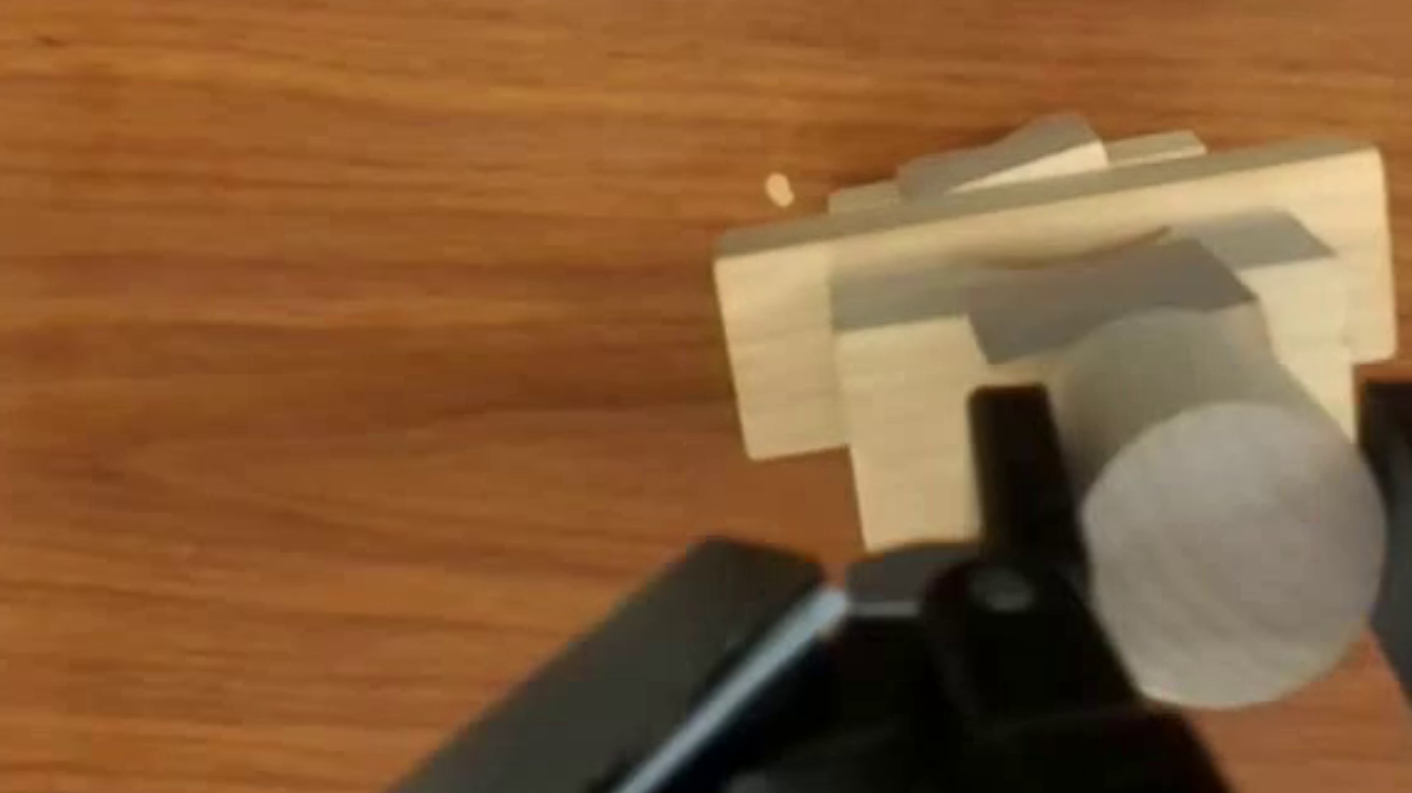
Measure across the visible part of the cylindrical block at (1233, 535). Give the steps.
Actual span ~ 3.7 cm
Edge pixels: (1187, 313), (1267, 699)
Span in pixels = sqrt((1267 - 1187)**2 + (699 - 313)**2) = 394 px
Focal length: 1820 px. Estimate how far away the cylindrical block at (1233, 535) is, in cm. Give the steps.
Distance from the camera = focal length * actual span / span in pixels = 1820 * 3.7 / 394 = 17.1 cm
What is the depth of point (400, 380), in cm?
30.6
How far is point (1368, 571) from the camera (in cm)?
15.9
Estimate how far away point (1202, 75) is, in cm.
29.7
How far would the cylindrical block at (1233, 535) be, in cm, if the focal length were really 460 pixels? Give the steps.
Distance from the camera = focal length * actual span / span in pixels = 460 * 3.7 / 394 = 4.3 cm
